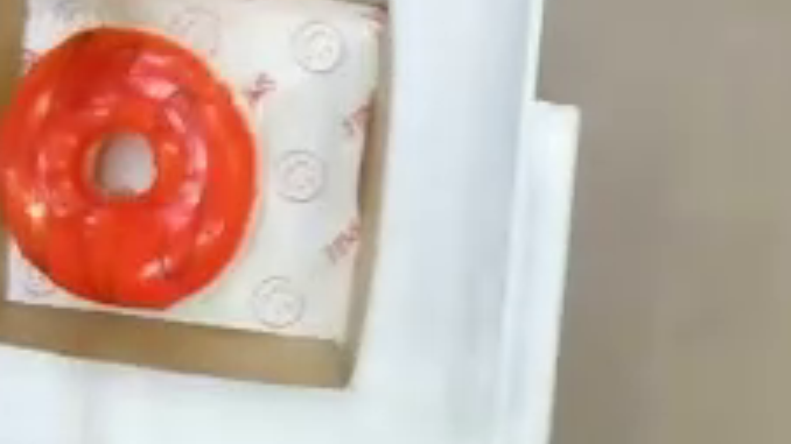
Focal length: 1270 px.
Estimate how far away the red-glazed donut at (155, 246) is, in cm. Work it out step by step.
True size ≈ 8.8 cm
Edge pixels: (67, 289), (188, 49)
Size in pixels = √((188 - 67)² + (289 - 49)²) = 269 px
Depth = focal length × true size / size in pixels = 1270 × 8.8 / 269 = 41.5 cm
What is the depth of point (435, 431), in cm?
42.5
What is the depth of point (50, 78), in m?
0.393
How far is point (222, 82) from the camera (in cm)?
39.5
